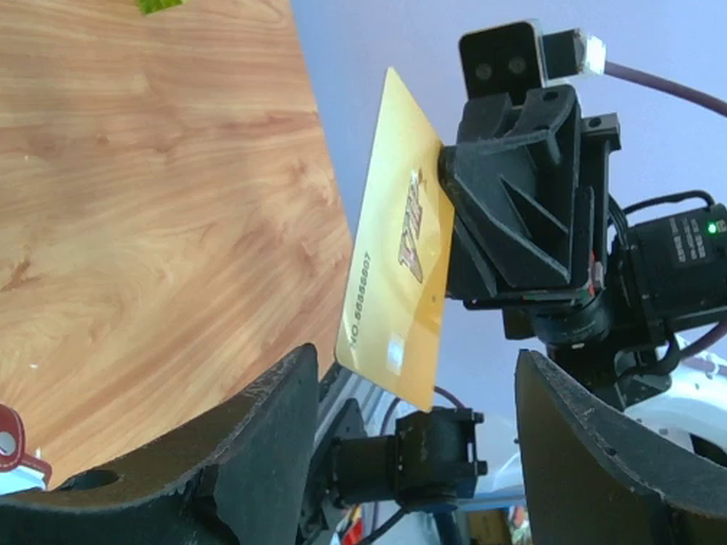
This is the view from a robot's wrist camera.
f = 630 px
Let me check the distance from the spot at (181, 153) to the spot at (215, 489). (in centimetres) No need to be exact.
43
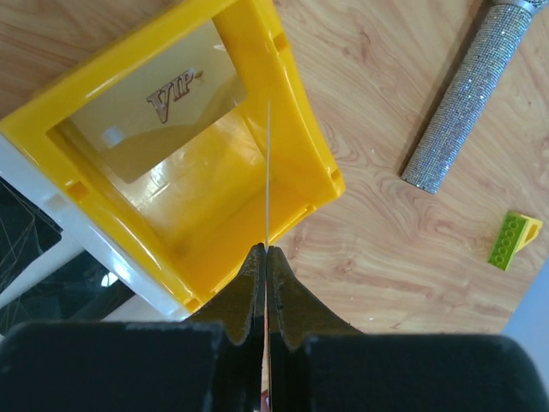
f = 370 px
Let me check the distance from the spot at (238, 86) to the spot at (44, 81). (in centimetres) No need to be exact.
10
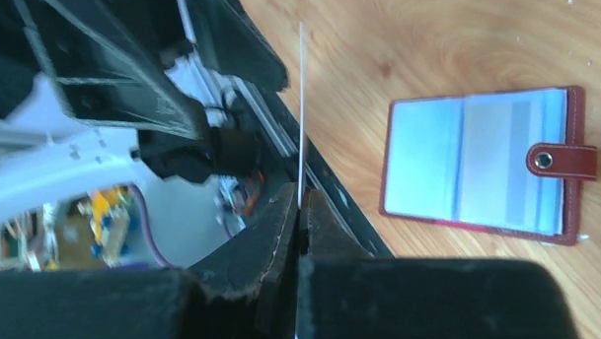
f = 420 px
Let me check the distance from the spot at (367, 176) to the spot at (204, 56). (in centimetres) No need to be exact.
20
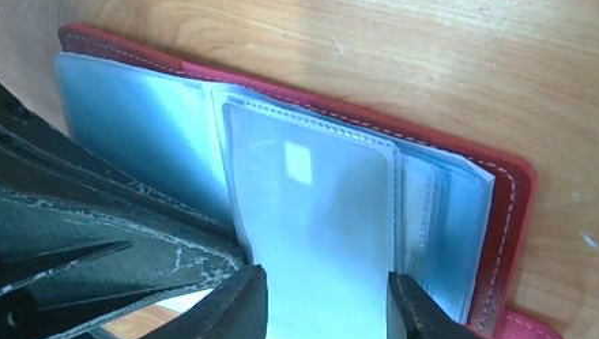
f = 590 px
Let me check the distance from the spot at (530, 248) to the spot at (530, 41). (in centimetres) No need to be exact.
5
